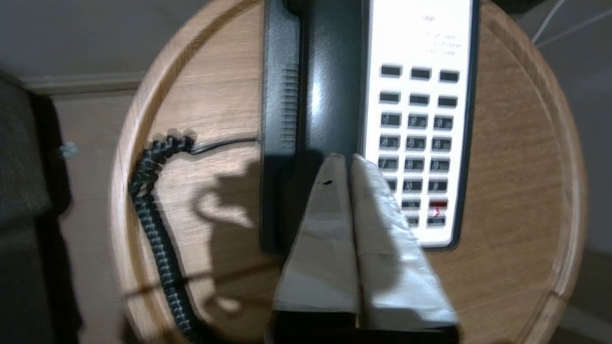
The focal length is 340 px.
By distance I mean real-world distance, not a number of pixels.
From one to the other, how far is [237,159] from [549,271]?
0.308 m

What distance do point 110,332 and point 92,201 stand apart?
31.0 centimetres

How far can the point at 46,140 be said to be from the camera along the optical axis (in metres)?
0.761

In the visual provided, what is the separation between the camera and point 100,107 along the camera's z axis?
2.588 feet

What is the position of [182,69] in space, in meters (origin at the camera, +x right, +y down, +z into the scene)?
(-0.090, -0.075, 0.253)

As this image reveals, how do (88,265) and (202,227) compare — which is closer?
(202,227)

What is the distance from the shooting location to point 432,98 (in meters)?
0.236

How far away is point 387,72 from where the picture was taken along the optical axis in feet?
0.749

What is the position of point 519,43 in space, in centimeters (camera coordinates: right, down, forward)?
(19.1, -11.5, 29.7)

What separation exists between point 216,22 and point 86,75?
1.880ft

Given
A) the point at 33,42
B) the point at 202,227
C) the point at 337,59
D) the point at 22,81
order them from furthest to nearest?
1. the point at 22,81
2. the point at 33,42
3. the point at 202,227
4. the point at 337,59

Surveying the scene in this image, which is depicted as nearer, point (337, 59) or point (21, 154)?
point (337, 59)

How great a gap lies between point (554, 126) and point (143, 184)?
359mm

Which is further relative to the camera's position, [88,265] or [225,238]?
[88,265]

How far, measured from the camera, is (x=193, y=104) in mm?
253

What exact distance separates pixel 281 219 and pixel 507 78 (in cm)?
24.5

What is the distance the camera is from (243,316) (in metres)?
0.257

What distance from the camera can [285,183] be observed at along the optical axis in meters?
0.222

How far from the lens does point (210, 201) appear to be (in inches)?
9.97

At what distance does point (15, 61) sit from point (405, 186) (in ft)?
2.237

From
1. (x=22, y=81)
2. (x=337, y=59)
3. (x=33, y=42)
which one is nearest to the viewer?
(x=337, y=59)

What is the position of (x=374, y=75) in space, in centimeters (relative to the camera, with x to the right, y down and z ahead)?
(4.6, -6.4, 22.7)

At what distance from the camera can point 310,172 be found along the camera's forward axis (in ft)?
0.660
